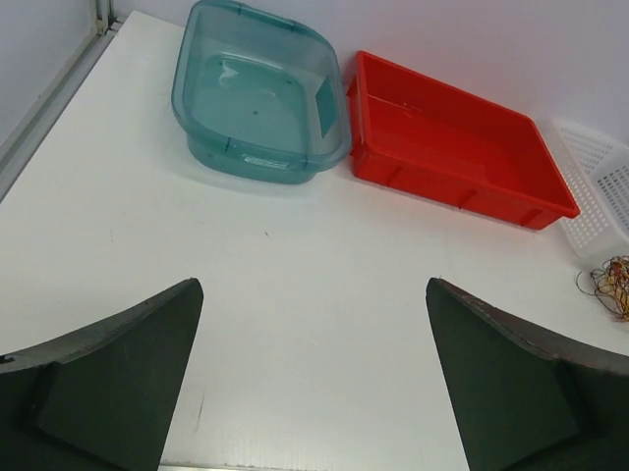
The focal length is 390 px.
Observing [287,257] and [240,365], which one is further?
[287,257]

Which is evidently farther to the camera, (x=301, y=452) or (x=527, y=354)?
(x=301, y=452)

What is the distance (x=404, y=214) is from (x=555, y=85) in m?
0.485

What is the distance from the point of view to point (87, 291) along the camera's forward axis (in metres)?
0.407

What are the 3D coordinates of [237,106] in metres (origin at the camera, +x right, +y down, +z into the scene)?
(-0.105, -0.239, 0.642)

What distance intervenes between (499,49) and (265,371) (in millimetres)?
739

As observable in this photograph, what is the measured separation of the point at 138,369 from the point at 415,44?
0.796m

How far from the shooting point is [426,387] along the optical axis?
0.470 metres

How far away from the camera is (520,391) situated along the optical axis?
7.7 centimetres

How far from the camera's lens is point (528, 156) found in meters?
0.793

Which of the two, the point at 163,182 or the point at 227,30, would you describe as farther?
the point at 227,30

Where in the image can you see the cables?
(613,286)

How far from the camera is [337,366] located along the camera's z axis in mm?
447

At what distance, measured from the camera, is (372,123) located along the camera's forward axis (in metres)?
0.729

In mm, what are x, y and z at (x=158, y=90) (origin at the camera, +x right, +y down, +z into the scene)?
(-226, -254, 611)

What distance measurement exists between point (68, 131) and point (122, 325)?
528mm

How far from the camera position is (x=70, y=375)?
0.071 meters

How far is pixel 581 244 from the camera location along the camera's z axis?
2.314 feet
